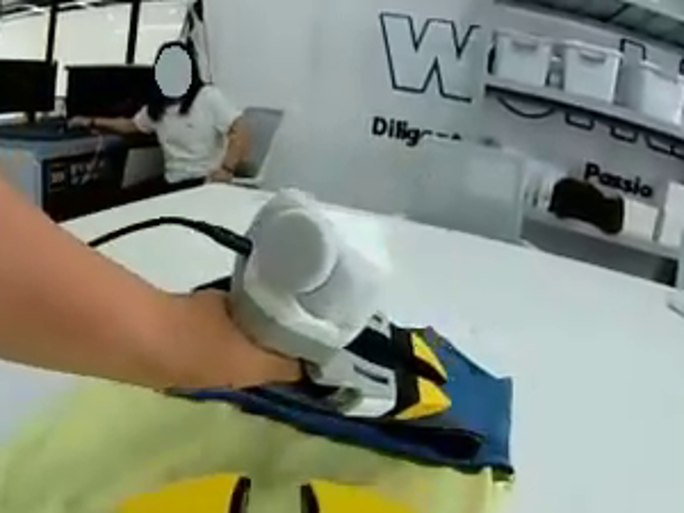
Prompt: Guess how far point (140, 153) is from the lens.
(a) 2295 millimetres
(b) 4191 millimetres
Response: a

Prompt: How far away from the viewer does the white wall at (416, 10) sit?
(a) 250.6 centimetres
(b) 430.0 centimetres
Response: a

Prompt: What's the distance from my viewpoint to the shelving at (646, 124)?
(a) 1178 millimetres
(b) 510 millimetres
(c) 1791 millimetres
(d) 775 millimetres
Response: c

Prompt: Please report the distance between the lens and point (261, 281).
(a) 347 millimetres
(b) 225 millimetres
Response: b

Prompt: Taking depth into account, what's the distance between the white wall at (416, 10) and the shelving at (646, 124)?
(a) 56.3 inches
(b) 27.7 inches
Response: a

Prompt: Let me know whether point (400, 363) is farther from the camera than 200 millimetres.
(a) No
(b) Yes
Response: b

